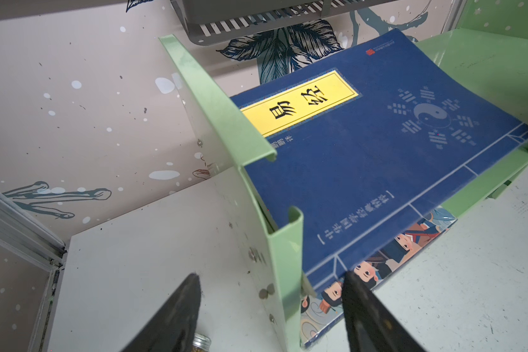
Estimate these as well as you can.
<question>Of two statements, 'the top navy book is left of the centre' and 'the top navy book is right of the centre', which is true, the first or the second?
(A) the first
(B) the second</question>
<answer>B</answer>
<question>To stretch a string straight from the camera to one object, which needs the shorter string, the top navy book or the metal lid?
(A) the metal lid
(B) the top navy book</question>
<answer>B</answer>
<question>In image pixels, stepping by dx = x of the top navy book minus x of the metal lid moves you which way, left or right?
(A) left
(B) right</question>
<answer>B</answer>
<question>From the camera's view, if a tape measure were pulled out from the gripper to reach the metal lid, which way would it extend, right or left?
(A) left
(B) right</question>
<answer>A</answer>
<question>A curtain is raised over the photo from its bottom edge. Which of the metal lid or the top navy book gets covered first?
(A) the metal lid
(B) the top navy book</question>
<answer>A</answer>
<question>In a camera coordinate system whose z axis points into the scene, would the metal lid sit at a lower z than the top navy book?
(A) yes
(B) no</question>
<answer>B</answer>
